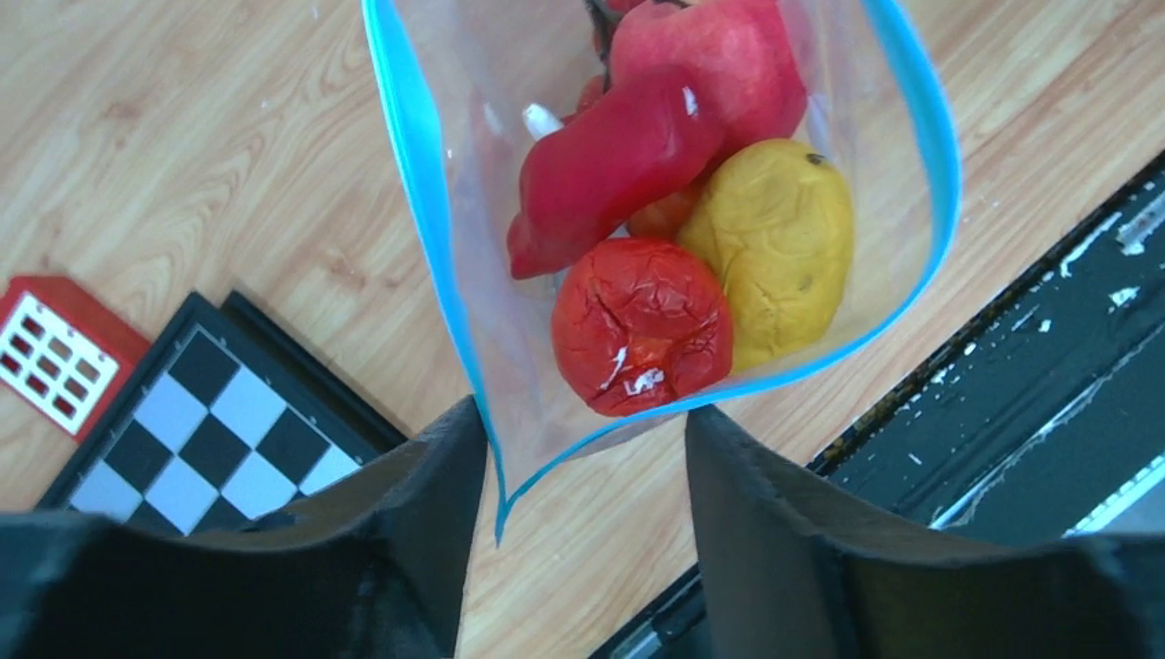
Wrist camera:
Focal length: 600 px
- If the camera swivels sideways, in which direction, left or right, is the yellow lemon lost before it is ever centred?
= left
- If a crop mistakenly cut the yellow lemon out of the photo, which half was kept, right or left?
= left
